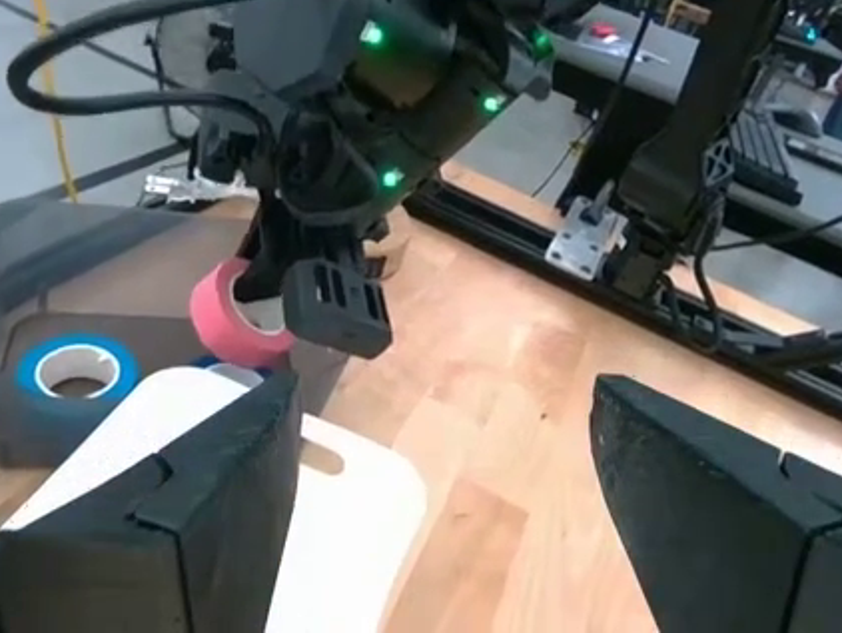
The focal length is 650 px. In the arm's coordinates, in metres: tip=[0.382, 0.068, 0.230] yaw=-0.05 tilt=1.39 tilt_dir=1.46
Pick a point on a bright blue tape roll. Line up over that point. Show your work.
Bright blue tape roll: pixel (78, 340)
Where the gripper would land: below the image
Gap right in the image ≈ -0.137 m
Gap up in the image ≈ 0.216 m
Image right, in the arm's axes = (cos(yaw), sin(yaw)) = (cos(-0.05), sin(-0.05)) = (0.999, -0.050)
Image up, in the arm's axes = (-sin(yaw), cos(yaw)) = (0.050, 0.999)
Move = gap right × image right + gap up × image up = -0.137 × (0.999, -0.050) + 0.216 × (0.050, 0.999) = (-0.126, 0.223) m
New position = tip + move = (0.382, 0.068) + (-0.126, 0.223) = (0.256, 0.291) m
Distance to move = √((-0.126)² + 0.223²) = 0.256 m
Already lined up (within 0.02 m)? 0.256 ≥ 0.02, so no
